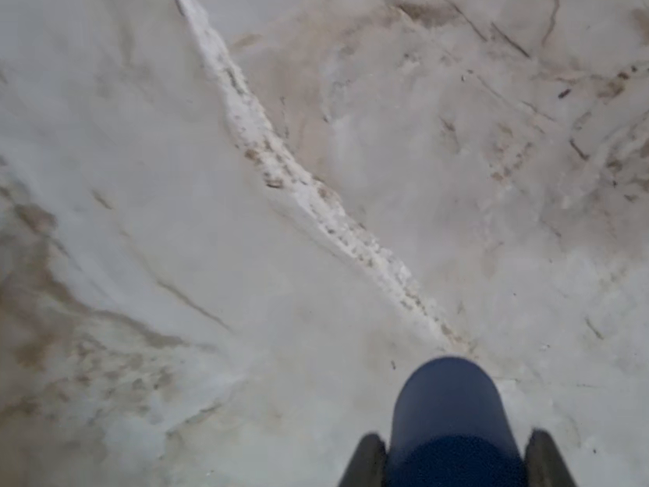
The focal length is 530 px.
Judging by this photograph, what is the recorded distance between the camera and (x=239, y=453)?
18.3 cm

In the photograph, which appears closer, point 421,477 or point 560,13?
point 421,477

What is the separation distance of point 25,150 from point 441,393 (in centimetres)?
15.9

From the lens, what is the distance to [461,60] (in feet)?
0.54

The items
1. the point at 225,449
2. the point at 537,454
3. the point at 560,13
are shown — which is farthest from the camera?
the point at 225,449

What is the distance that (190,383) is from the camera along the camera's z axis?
18.5 cm

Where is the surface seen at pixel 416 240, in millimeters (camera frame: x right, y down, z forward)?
(30, -1, 170)

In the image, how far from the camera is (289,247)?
17.8cm

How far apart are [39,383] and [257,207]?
0.266 feet

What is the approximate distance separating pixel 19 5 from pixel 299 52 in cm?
9.2

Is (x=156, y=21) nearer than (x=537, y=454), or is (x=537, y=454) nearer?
(x=537, y=454)

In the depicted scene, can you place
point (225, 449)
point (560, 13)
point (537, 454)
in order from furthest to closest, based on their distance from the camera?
1. point (225, 449)
2. point (560, 13)
3. point (537, 454)

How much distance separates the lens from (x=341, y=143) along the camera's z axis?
0.17 m

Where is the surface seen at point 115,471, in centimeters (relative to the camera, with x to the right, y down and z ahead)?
(-5.9, 6.2, 19.1)

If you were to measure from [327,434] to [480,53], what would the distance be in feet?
0.41

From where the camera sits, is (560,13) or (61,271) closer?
(560,13)

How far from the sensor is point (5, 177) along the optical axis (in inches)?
7.70

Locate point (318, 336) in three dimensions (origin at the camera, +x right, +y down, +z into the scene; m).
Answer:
(0.000, 0.026, 0.177)

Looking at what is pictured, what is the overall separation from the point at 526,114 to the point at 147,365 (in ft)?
0.46

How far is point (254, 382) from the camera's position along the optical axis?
181 millimetres

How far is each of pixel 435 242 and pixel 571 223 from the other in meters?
0.04

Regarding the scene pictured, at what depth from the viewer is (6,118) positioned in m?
0.20

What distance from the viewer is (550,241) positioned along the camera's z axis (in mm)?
161
